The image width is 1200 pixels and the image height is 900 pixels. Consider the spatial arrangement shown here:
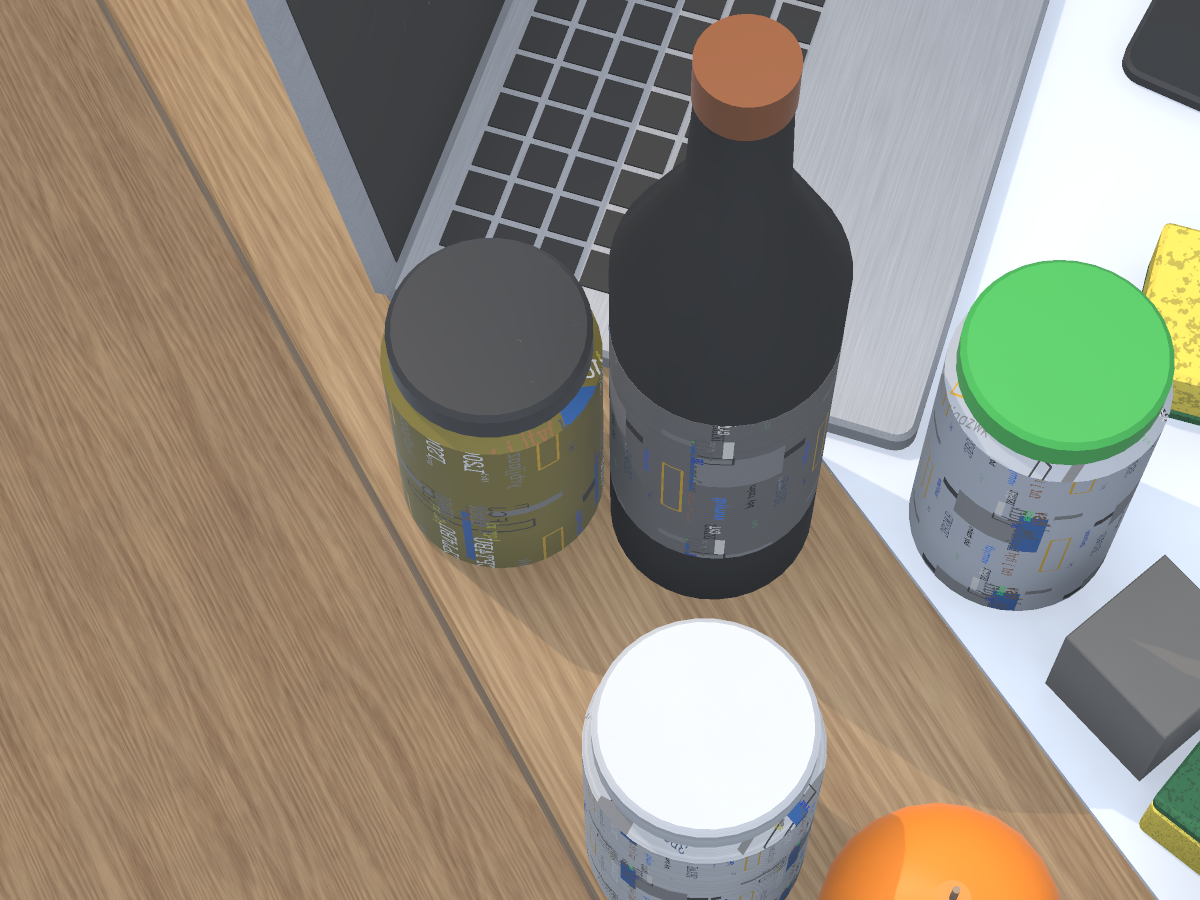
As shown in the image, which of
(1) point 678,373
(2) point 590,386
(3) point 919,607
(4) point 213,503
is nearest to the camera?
(1) point 678,373

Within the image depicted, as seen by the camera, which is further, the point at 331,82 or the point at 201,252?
the point at 201,252

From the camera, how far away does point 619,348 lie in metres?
0.817

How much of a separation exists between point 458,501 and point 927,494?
16.6cm

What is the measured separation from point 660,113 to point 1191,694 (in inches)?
12.39

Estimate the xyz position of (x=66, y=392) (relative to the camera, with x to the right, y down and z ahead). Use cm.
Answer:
(-35.7, -3.8, 172.2)

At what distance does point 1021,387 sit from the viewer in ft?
2.718

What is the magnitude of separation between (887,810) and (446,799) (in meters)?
0.717

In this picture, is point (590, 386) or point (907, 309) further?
point (907, 309)

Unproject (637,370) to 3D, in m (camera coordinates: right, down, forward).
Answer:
(0.012, -0.025, 0.811)

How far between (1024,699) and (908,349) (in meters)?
0.142

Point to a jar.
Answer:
(701, 766)

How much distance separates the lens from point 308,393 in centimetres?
172.1

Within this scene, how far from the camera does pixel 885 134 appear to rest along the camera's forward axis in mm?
1019

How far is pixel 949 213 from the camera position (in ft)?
3.294

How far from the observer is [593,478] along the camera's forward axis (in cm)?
93.1

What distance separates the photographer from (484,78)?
1.032 metres

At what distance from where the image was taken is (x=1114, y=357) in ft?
2.732
